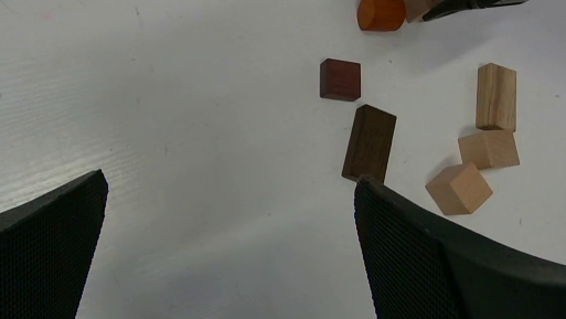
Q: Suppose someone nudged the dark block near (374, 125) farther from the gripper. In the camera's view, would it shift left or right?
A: right
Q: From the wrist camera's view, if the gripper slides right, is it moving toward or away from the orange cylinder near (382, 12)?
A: toward
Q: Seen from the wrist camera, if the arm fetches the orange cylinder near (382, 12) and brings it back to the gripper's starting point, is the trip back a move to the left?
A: yes
